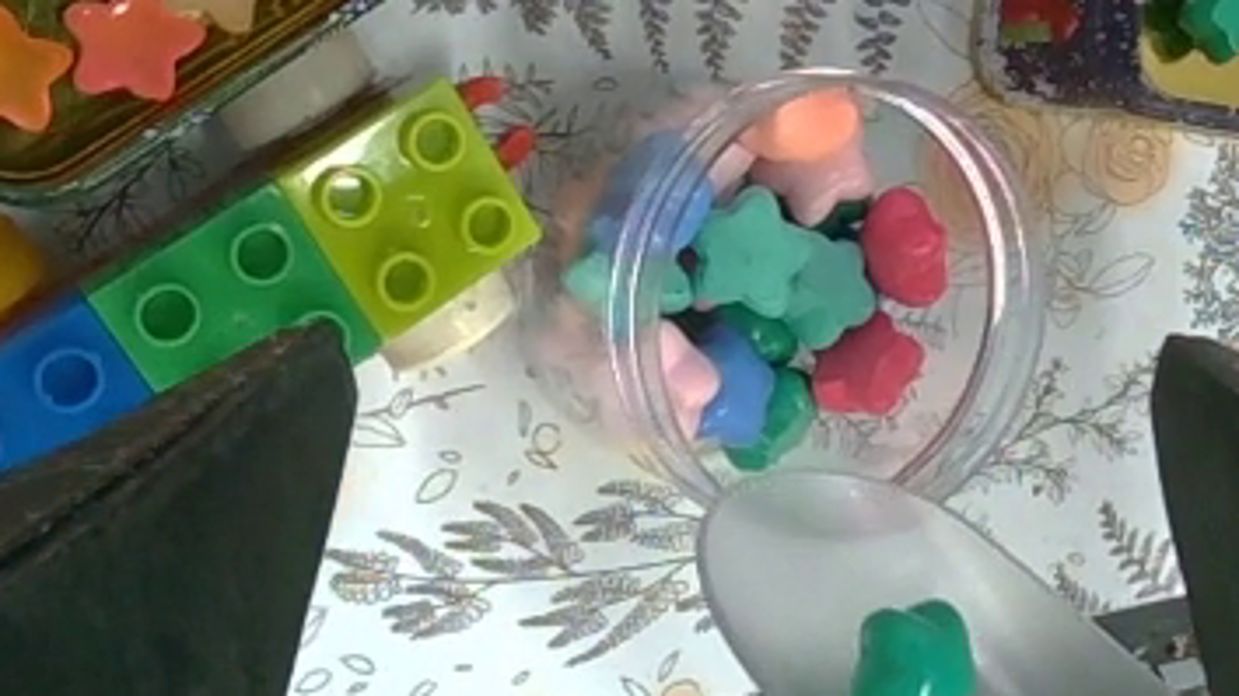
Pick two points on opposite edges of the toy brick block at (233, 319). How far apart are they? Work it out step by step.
Real size ≈ 3.1 cm
Edges: (145, 376), (327, 259)
Apparent size = √((327 - 145)² + (376 - 259)²) = 216 px
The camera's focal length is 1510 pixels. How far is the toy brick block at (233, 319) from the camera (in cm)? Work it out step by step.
Depth = focal length × real size / apparent size = 1510 × 3.1 / 216 = 21.7 cm
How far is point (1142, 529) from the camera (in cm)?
37.7
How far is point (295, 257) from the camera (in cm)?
22.7
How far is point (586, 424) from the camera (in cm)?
30.4
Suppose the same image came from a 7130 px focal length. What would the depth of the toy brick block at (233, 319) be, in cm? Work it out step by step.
Depth = focal length × real size / apparent size = 7130 × 3.1 / 216 = 102.3 cm
